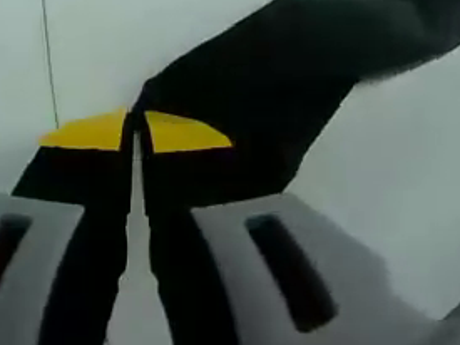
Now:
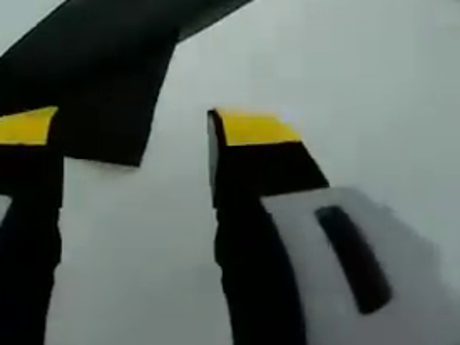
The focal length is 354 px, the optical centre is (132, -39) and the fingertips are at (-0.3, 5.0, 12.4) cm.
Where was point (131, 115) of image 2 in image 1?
[286, 152]
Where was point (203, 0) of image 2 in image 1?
[385, 52]
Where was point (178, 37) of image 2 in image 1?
[353, 86]
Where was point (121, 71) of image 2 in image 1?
[289, 94]
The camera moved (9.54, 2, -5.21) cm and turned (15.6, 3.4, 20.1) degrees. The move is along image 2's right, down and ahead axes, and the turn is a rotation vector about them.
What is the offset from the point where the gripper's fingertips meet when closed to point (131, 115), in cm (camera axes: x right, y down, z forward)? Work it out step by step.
Same point in image 1: (286, 152)
Lens distortion: too large to triangulate
Depth ≈ 15.3 cm
Right of the camera ≈ 0.0 cm
Down from the camera ≈ 7.1 cm
From the fingertips = (right, down, depth) - fingertips = (0.0, 7.1, 15.3) - (-0.3, 5.0, 12.4) = (0.3, 2.1, 2.9) cm
Would closing now pinch that exact spot? no
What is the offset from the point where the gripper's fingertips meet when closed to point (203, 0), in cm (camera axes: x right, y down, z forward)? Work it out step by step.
Same point in image 1: (385, 52)
Lens distortion: too large to triangulate
Depth ≈ 18.5 cm
Right of the camera = (x - centre x) * depth / focal length = (203 - 132) * 18.5 / 354 = 3.7 cm
Down from the camera = (y - centre y) * depth / focal length = (0 - (-39)) * 18.5 / 354 = 2.0 cm
From the fingertips = (right, down, depth) - fingertips = (3.7, 2.0, 18.5) - (-0.3, 5.0, 12.4) = (4.0, -3.0, 6.1) cm
Would closing now pinch that exact spot? no
